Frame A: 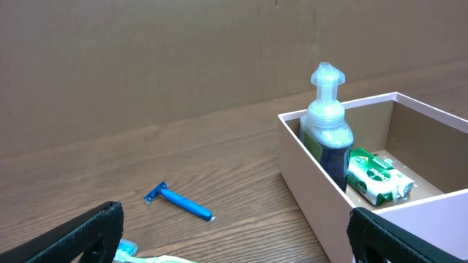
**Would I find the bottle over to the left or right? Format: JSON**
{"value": "right"}

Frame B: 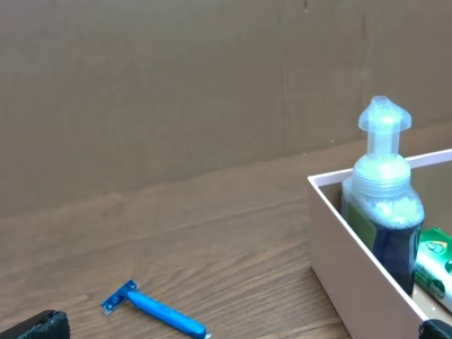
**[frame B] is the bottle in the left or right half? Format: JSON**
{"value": "right"}

